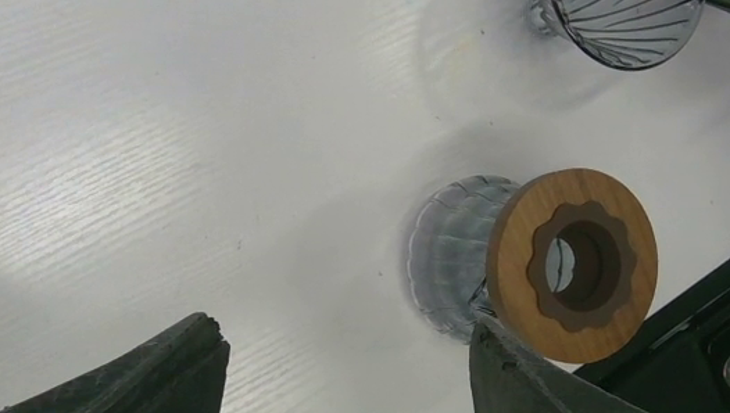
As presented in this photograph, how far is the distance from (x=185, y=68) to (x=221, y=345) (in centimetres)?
24.3

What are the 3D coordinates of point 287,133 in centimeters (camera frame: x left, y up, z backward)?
(4.6, 4.3, -36.7)

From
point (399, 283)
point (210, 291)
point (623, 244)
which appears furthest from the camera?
point (399, 283)

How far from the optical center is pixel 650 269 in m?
0.318

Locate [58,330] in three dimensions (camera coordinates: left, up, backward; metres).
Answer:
(0.165, -0.067, -0.317)

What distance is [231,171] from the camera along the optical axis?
354 mm

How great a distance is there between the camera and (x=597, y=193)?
310 mm

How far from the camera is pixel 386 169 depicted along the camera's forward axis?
15.25 inches

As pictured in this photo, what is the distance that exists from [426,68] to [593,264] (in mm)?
166

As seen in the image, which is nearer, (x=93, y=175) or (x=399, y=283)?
(x=93, y=175)

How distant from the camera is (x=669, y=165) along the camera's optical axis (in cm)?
46.8

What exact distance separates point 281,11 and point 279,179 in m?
0.100

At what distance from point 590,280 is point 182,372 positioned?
0.855 ft

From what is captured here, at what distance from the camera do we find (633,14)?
0.379 meters

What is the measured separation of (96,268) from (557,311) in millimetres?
245

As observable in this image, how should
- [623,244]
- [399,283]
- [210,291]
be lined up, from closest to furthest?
1. [623,244]
2. [210,291]
3. [399,283]

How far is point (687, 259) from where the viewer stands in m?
0.471

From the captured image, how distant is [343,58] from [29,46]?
174 mm

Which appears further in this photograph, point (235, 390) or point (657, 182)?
point (657, 182)

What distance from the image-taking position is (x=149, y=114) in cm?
34.1

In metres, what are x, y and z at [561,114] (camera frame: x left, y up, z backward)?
(-0.140, 0.065, -0.435)

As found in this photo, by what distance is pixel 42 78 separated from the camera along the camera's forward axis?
1.061 ft

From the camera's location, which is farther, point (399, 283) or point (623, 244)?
point (399, 283)
